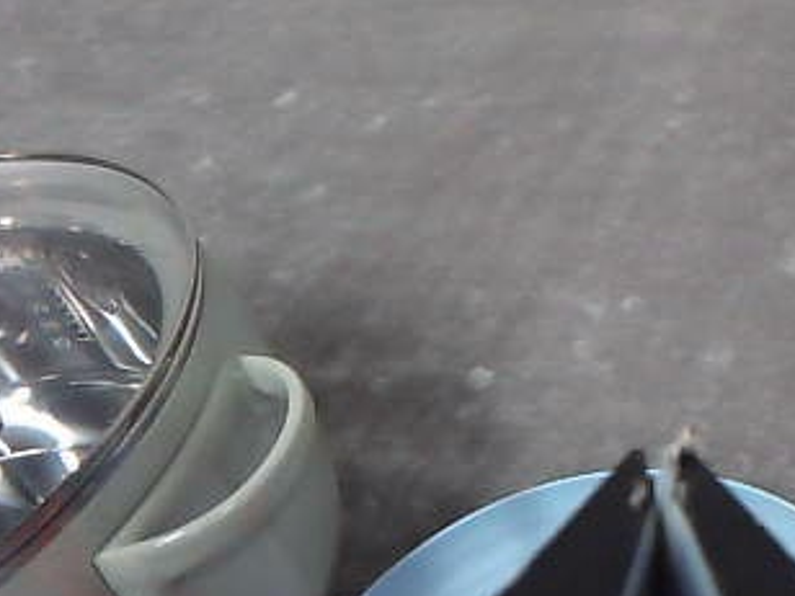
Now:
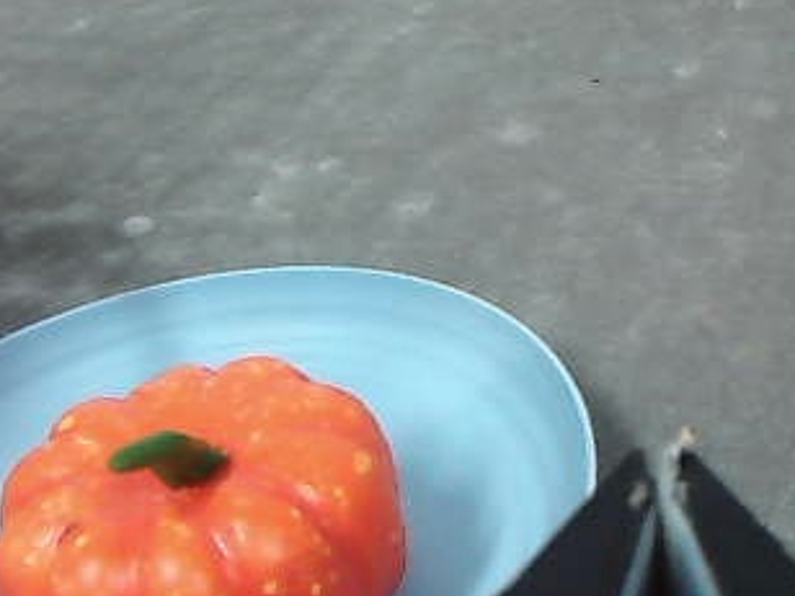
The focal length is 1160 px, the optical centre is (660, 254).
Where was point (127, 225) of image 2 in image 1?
[472, 377]
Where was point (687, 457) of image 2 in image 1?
on the gripper
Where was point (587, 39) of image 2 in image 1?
out of view
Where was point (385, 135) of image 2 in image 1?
[678, 265]
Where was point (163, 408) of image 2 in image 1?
out of view
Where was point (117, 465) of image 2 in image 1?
out of view
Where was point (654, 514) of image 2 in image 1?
on the gripper
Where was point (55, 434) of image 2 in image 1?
out of view
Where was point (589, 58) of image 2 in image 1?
out of view
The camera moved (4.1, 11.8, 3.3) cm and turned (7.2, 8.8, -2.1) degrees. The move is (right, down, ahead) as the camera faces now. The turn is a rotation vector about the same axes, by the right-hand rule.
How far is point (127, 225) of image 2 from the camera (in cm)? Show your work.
In image 1: (472, 377)
Lens distortion: small
Without the rotation = (472, 377) rotated by (-7.2, -8.8, 2.1) degrees = (269, 524)
Parallax in y = 524 − 225 = 299 px
Pixels from centre = 524 − 254 = 270 px
Depth = (focal length × move down − pixels from centre × move ahead) ÷ parallax = (1160 × 11.8 − 270 × 3.3) ÷ 299 = (13688 − 891) ÷ 299 = 12797 ÷ 299 = 42.8 cm
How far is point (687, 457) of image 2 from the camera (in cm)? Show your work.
In image 1: it moves with the camera, so can't triangulate
Depth by eye ≈ 13.7 cm
